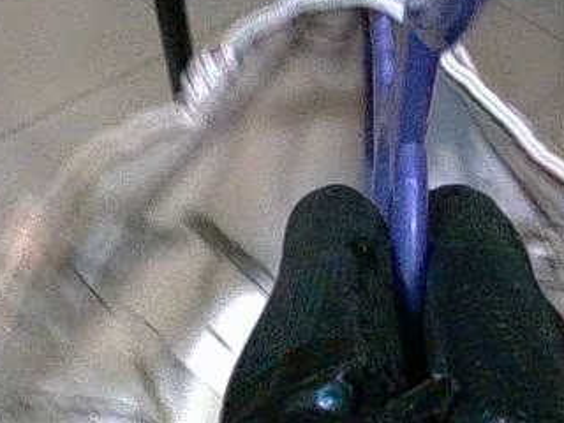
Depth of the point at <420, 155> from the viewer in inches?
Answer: 3.3
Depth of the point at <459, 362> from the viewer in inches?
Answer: 2.5
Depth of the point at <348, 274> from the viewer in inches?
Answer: 2.8
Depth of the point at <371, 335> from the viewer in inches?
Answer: 2.6
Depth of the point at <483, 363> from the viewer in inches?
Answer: 2.4
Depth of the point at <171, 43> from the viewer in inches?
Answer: 22.0
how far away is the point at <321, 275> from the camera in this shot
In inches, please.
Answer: 2.8
